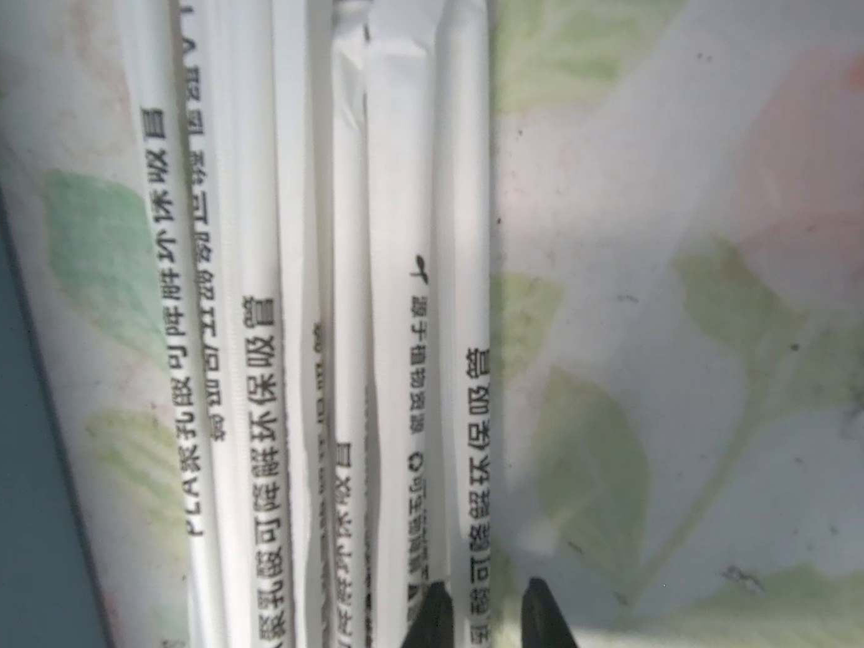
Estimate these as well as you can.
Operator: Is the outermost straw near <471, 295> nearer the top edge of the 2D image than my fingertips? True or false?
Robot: true
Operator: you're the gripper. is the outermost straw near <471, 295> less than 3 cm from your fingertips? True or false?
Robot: false
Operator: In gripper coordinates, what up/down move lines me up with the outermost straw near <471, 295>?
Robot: up 5.7 cm
